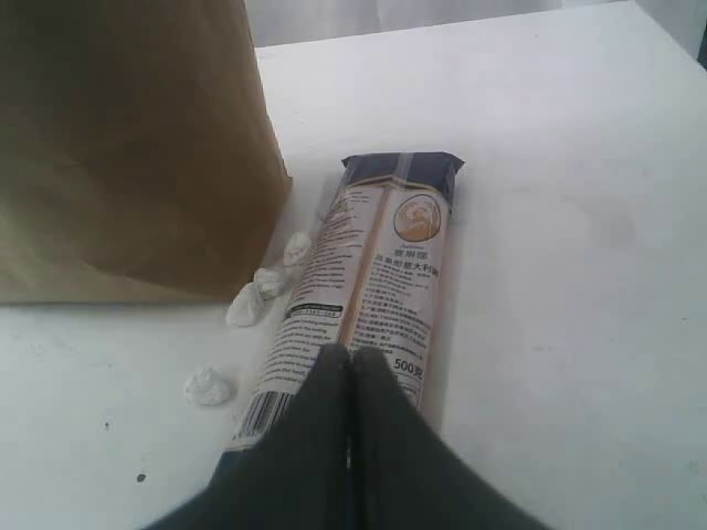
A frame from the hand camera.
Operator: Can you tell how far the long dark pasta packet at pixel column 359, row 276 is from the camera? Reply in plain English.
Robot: Maybe 320 millimeters.
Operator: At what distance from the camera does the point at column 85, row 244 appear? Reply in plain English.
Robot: Maybe 305 millimeters.
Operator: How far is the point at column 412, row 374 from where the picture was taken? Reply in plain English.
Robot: The camera is 278 millimeters from the point at column 412, row 374.
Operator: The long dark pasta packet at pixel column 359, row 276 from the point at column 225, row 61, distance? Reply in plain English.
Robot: It comes to 142 millimeters.
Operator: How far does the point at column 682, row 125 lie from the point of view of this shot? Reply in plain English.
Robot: Its depth is about 438 millimeters.
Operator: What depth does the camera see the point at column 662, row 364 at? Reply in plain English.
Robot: It's 281 millimeters away.
